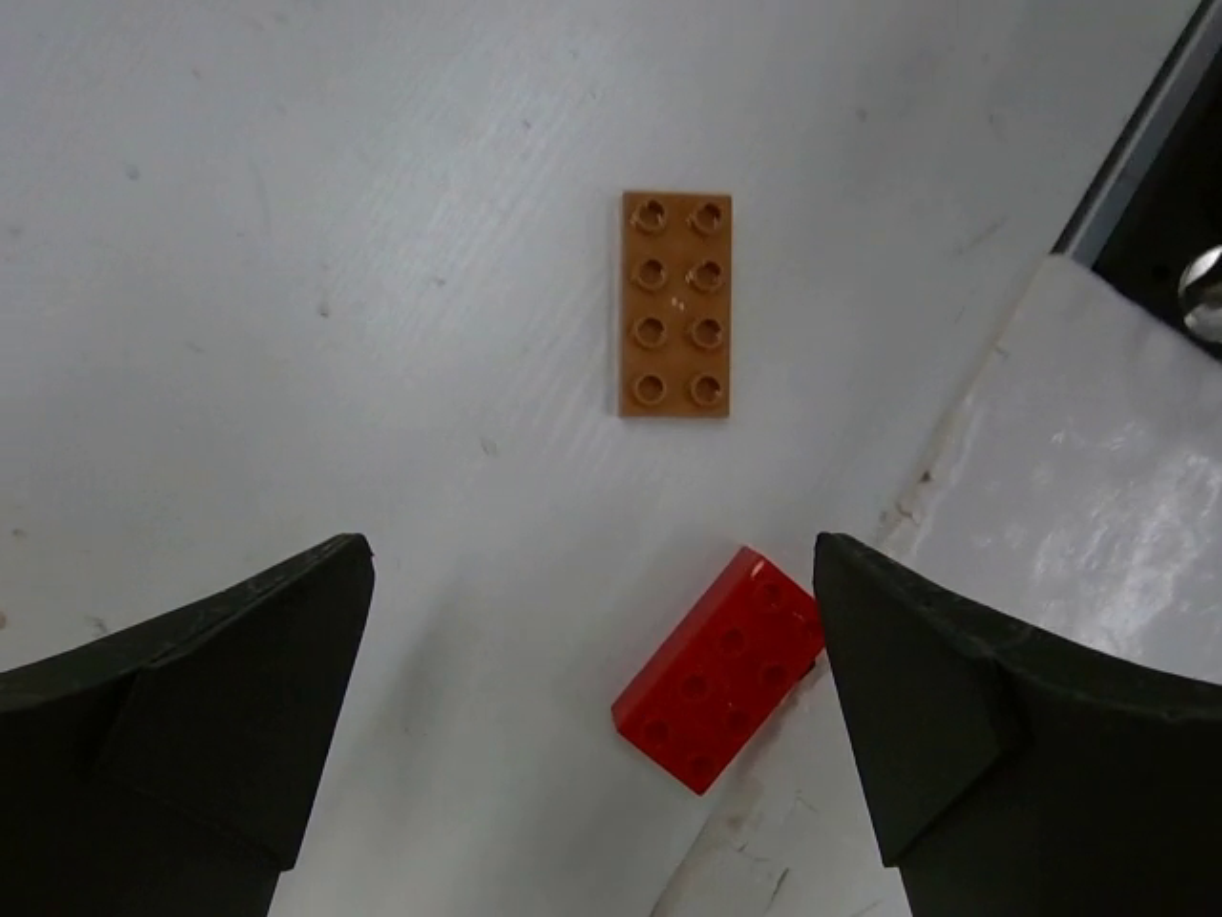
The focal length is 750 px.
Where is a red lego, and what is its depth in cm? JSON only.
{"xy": [745, 644], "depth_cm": 20.7}
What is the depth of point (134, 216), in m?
0.20
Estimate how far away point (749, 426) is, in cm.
22.3
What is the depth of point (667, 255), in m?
0.21
